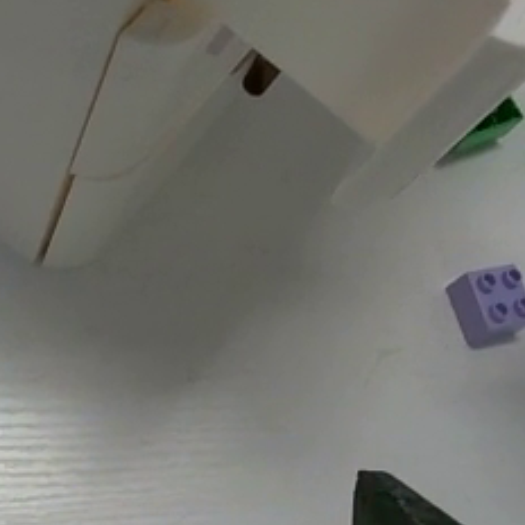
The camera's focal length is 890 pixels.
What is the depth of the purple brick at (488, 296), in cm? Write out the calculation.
Real size: about 3.9 cm
Edge pixels: (478, 271), (507, 340)
Size in pixels = sqrt((507 - 478)^2 + (340 - 271)^2) = 75 px
Distance from the camera = focal length * real size / size in pixels = 890 * 3.9 / 75 = 46.3 cm
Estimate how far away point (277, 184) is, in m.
0.45
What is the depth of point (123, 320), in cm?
39.5
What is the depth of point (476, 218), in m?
0.48
